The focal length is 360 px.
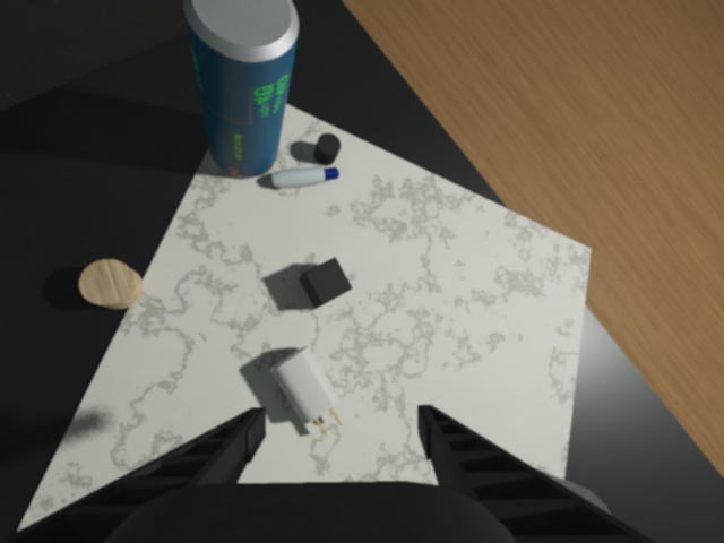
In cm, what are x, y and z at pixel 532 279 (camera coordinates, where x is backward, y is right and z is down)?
(-35.9, 16.8, 0.8)

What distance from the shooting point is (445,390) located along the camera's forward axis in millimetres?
308

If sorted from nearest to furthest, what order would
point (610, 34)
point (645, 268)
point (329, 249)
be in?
point (329, 249)
point (645, 268)
point (610, 34)

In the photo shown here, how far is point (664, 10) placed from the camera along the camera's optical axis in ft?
5.963

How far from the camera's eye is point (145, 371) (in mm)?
245

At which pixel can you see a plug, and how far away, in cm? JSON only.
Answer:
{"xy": [306, 386], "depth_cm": 25.1}

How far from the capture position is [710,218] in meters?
1.590

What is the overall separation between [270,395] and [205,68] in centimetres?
21.0

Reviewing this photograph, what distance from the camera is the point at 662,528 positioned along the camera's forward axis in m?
0.348

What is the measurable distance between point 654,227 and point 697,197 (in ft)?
1.141

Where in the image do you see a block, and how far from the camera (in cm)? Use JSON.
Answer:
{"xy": [325, 283], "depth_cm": 26.7}

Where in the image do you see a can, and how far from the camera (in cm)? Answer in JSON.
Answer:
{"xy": [242, 77], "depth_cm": 18.2}

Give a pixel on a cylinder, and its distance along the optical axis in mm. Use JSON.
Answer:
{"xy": [111, 284], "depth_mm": 229}

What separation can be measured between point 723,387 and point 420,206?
1784 mm

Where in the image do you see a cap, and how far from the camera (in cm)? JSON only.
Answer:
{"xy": [327, 148], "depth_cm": 29.8}

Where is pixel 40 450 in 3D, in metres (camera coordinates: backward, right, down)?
(-0.222, -0.197, 0.110)

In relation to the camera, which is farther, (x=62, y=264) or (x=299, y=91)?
(x=299, y=91)

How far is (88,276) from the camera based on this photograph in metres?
0.226

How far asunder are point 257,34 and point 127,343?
8.17 inches

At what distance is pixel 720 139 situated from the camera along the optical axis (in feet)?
5.691

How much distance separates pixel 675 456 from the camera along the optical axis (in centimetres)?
37.1

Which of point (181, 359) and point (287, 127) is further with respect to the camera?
point (287, 127)
